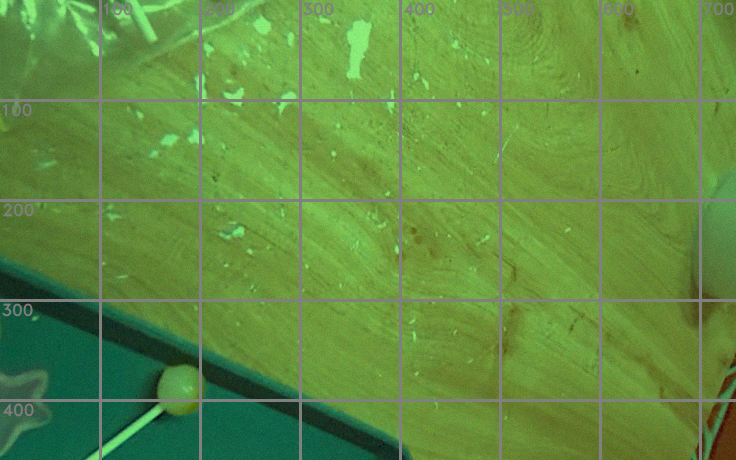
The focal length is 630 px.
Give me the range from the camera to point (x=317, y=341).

24.9 centimeters

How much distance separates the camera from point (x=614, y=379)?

41.1 centimeters

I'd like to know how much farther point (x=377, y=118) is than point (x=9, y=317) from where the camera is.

5.9 centimeters

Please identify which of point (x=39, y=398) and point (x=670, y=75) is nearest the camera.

Point (x=39, y=398)

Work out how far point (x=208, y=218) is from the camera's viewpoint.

20.9 centimeters

